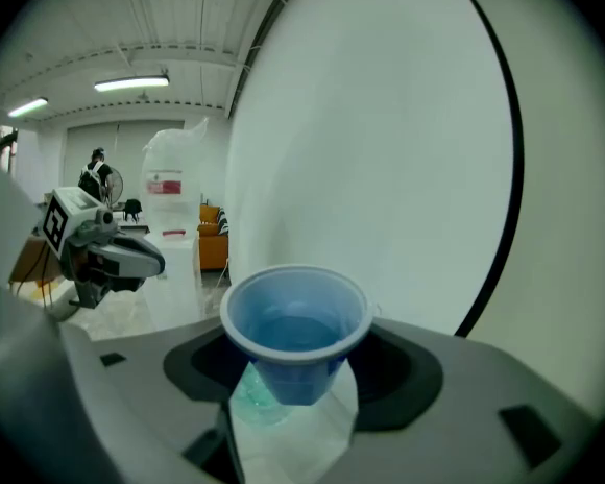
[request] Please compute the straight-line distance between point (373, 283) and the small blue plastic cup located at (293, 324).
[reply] Around 103 millimetres
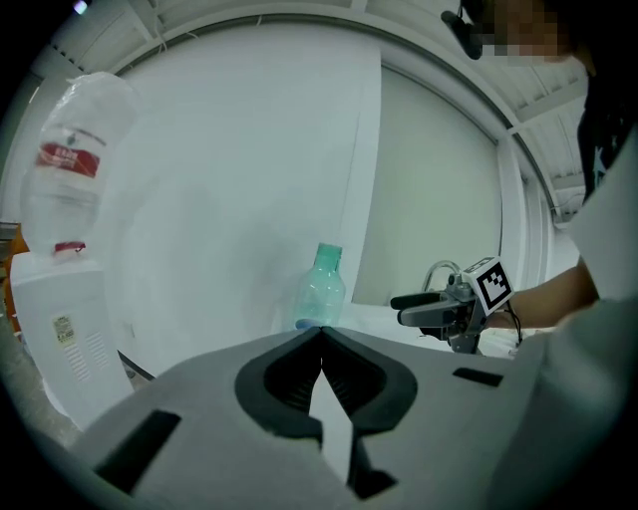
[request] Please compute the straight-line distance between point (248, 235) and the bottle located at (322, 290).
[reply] Around 309 millimetres
